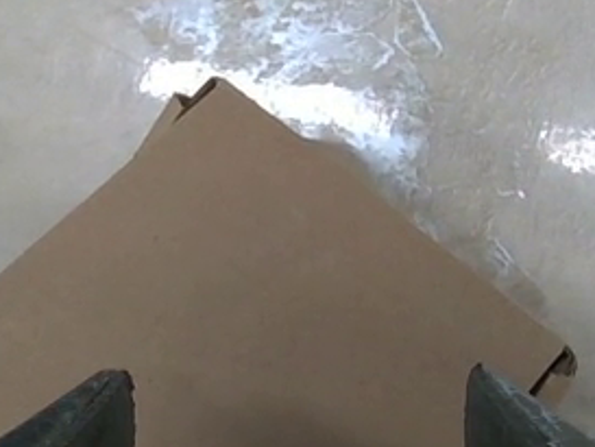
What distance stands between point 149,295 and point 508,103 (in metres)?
0.121

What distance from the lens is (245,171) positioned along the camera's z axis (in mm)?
197

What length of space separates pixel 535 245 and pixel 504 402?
124mm

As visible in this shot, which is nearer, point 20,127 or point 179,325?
point 179,325

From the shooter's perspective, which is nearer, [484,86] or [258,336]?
[258,336]

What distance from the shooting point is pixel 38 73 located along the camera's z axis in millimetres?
296

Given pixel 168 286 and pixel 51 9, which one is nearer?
pixel 168 286

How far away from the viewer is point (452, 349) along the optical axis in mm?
177

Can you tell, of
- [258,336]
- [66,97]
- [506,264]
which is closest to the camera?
[258,336]

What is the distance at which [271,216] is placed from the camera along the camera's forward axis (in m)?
0.191

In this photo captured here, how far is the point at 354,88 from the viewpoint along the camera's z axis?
0.852 feet

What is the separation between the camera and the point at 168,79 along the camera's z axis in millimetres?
280

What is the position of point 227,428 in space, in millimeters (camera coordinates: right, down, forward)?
(-14, 41, 168)

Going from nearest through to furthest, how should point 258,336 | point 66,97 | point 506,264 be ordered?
1. point 258,336
2. point 506,264
3. point 66,97

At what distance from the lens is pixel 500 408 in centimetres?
12.2

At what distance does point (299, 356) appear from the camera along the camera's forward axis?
17.5 centimetres

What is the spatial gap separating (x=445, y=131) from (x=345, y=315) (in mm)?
90

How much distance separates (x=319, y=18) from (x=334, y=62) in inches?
0.56

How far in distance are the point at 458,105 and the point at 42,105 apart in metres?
0.141

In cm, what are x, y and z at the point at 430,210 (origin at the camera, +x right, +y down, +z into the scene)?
(3.9, -0.4, 25.1)

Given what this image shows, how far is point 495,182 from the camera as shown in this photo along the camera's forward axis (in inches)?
9.64

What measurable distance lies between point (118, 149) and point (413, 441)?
0.158 meters

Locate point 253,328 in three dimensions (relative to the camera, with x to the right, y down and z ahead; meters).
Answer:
(-0.009, 0.022, 0.178)
